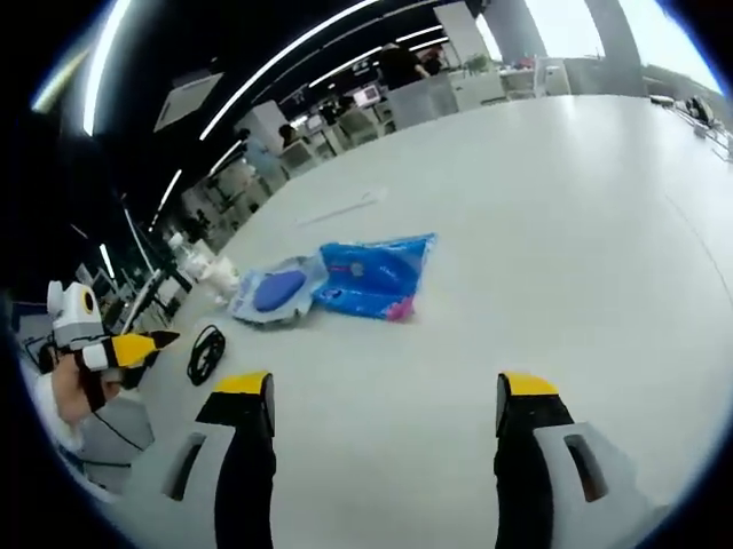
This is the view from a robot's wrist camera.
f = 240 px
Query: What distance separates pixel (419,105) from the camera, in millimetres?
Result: ~1284 millimetres.
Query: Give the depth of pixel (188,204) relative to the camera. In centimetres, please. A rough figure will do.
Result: ~403 centimetres.
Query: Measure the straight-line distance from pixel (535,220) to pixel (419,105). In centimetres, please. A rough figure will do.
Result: ~144 centimetres.
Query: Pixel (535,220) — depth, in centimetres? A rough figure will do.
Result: ~22 centimetres.
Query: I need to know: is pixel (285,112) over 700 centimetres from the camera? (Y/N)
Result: N.
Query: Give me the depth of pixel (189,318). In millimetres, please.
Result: ~493 millimetres.
